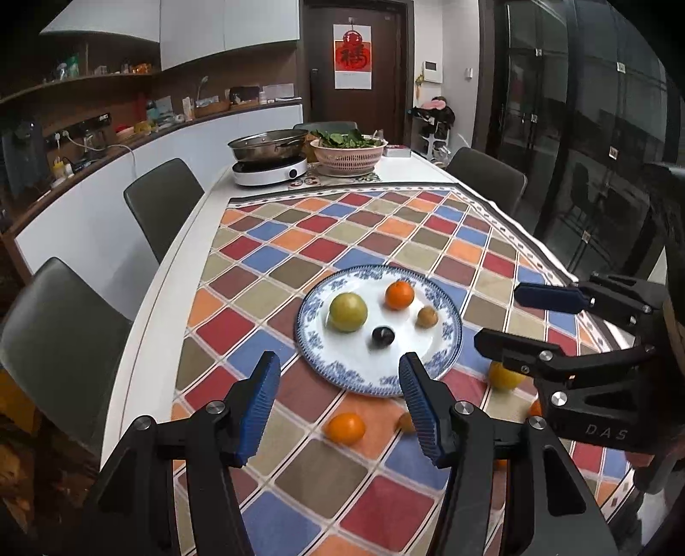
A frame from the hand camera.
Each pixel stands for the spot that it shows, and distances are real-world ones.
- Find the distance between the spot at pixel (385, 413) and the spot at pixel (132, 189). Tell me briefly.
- Approximately 881 mm.
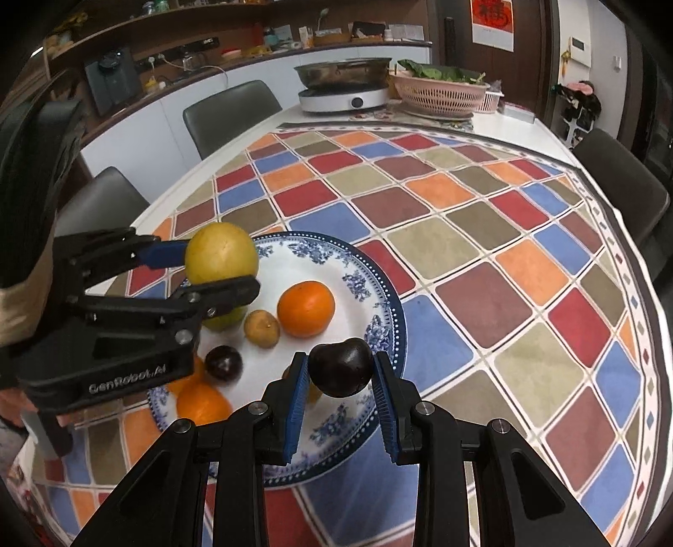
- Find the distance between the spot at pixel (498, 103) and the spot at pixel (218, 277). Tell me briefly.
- Approximately 958 mm.
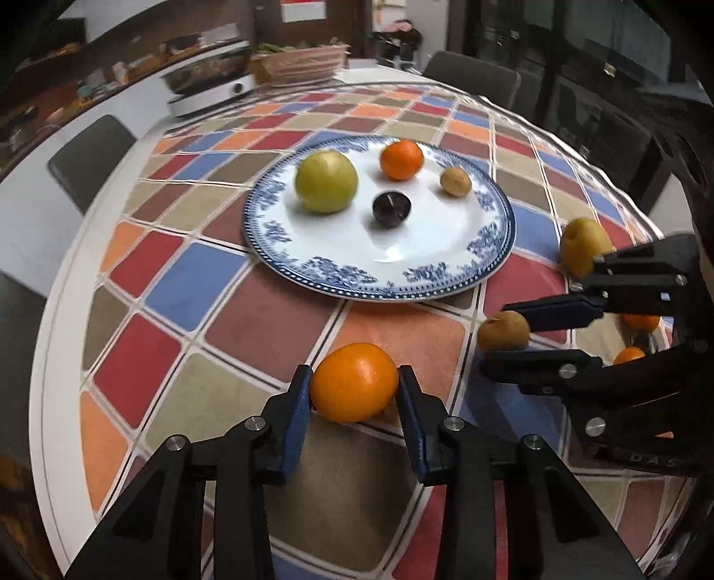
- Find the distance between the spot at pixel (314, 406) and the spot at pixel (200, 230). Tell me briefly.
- Approximately 185 mm.
